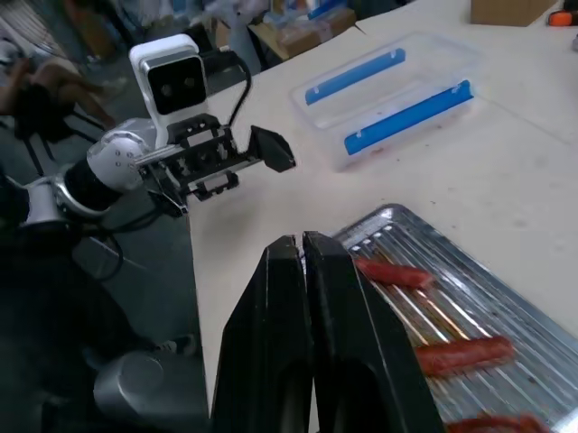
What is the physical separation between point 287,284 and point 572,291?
287mm

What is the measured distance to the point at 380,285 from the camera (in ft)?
0.996

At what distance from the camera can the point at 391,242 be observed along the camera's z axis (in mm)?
332

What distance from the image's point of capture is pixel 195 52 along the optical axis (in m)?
0.252

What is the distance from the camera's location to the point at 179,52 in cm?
24.7

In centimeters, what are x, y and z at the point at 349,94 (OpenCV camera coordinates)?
(9.6, -17.5, 51.1)

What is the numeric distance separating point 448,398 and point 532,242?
0.152 meters

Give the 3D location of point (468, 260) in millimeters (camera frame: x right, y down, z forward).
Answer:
(153, 37, 293)

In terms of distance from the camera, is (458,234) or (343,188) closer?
(458,234)

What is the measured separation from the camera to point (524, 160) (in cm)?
36.1

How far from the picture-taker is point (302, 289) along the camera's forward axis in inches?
2.69

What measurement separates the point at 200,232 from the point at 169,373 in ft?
0.636

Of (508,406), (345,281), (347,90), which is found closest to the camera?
(345,281)

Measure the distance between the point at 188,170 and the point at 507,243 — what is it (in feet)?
0.900

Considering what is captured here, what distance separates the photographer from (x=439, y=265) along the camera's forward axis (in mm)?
300

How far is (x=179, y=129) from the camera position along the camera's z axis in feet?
0.910

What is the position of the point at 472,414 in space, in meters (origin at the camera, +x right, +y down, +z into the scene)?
(0.123, 0.129, 0.228)

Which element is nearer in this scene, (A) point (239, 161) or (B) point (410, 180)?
(A) point (239, 161)

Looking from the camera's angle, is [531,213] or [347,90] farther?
[347,90]

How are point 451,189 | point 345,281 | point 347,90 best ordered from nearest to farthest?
point 345,281 < point 451,189 < point 347,90

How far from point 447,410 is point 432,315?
6.8 cm

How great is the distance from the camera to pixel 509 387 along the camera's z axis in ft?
0.761

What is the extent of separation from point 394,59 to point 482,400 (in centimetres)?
43.3
